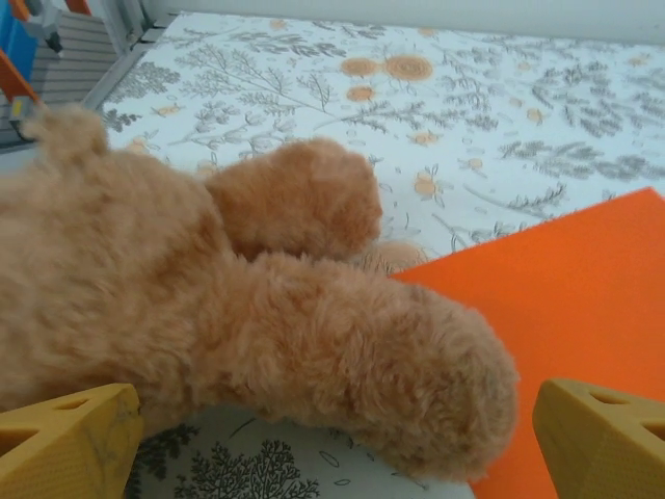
<question>Check which is nearer my gripper tips — the orange sheet at (568, 290) or the patterned cloth at (490, 135).
[A] the patterned cloth
[B] the orange sheet</question>
<answer>B</answer>
